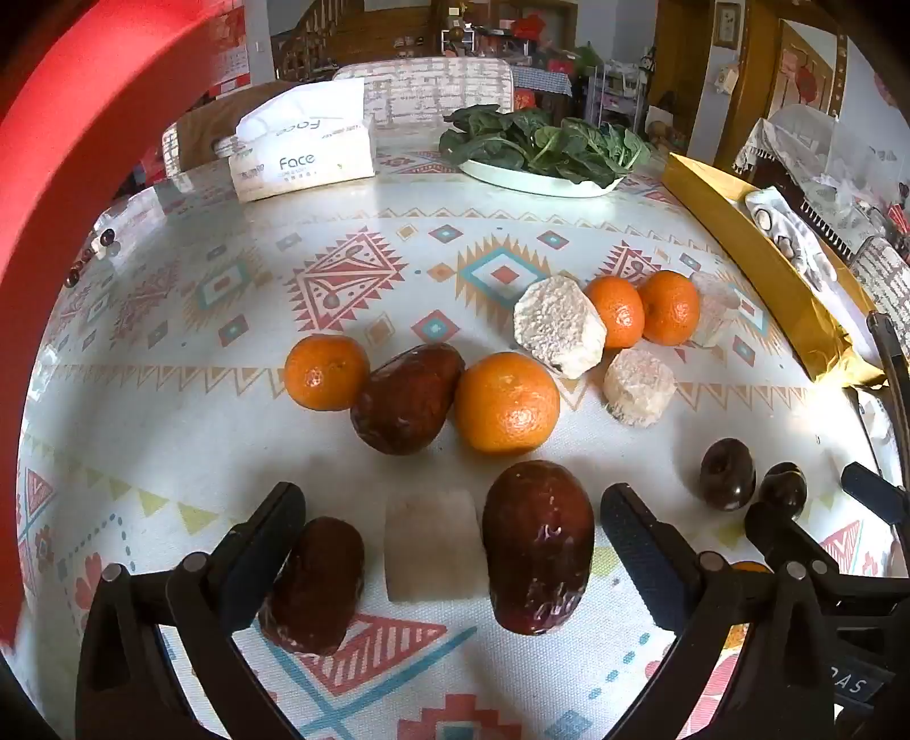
the brown date at <538, 515> z distance from camera - 8.3 cm
the bigger mandarin at <507, 399> est. width - 3.4 cm
depth to the bigger mandarin at <507, 399> - 10.4 cm
